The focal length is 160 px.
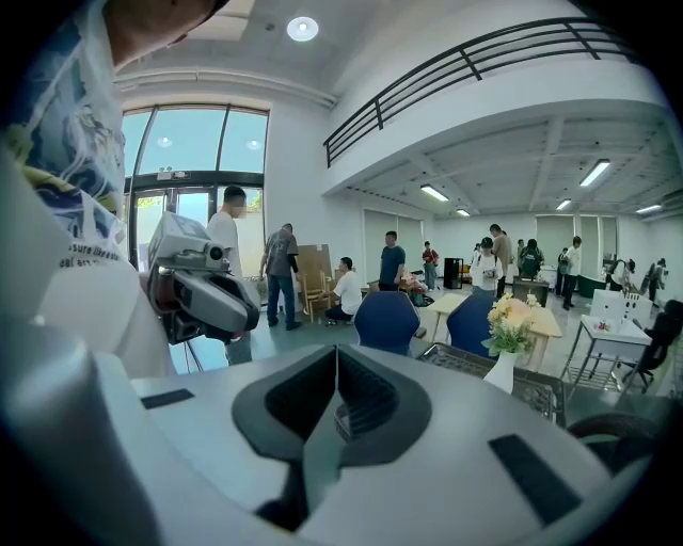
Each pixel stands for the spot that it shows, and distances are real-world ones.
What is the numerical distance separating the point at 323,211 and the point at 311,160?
1.194 m

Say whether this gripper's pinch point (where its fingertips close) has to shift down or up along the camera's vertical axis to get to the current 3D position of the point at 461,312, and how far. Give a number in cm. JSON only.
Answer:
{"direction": "down", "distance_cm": 23.4}

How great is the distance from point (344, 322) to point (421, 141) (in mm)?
2768

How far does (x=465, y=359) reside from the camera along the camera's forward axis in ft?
1.817

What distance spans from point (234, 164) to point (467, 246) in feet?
22.081

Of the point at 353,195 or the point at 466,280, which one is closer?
the point at 353,195

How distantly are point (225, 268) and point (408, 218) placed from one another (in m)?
5.583

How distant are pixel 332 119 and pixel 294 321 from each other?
450.0 centimetres

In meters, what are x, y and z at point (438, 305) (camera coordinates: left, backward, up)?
(-1.175, -1.732, -0.437)

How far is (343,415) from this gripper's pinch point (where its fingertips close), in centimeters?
46.4

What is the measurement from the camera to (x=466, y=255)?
4502mm

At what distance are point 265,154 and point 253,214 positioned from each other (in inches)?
50.90

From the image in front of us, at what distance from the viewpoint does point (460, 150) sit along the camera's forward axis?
1802 millimetres

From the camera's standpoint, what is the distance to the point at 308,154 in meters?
3.064

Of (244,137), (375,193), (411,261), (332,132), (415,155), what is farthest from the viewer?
(411,261)

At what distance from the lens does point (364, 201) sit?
3.992 m

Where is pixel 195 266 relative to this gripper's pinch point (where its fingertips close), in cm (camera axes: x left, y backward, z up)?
(15.8, -4.1, 5.7)

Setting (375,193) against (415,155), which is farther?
(375,193)

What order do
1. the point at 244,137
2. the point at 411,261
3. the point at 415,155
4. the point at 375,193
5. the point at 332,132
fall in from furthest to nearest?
the point at 411,261
the point at 375,193
the point at 332,132
the point at 244,137
the point at 415,155

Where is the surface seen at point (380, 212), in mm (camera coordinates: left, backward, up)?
(-1166, -4431, 1636)

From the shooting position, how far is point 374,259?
14.436 feet

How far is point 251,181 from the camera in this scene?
2.719 metres

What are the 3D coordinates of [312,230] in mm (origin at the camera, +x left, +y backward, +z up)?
(591, -3313, 811)

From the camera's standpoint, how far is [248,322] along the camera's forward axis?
12.8cm

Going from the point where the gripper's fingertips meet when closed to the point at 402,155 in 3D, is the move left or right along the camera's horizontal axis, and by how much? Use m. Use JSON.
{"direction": "right", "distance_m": 0.840}

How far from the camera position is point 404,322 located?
1031 mm
